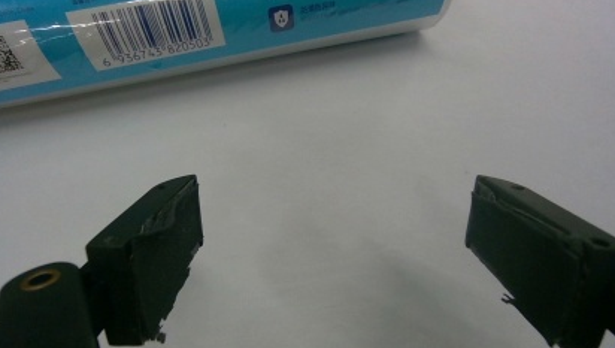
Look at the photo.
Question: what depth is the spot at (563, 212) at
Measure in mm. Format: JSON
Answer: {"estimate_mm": 70}

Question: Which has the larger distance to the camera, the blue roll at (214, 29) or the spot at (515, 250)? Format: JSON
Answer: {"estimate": "blue roll at (214, 29)"}

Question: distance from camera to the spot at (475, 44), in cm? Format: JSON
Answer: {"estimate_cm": 21}

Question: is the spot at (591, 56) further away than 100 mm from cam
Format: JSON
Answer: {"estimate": true}

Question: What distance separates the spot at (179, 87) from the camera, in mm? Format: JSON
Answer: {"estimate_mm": 174}

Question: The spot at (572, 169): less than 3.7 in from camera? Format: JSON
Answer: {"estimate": false}

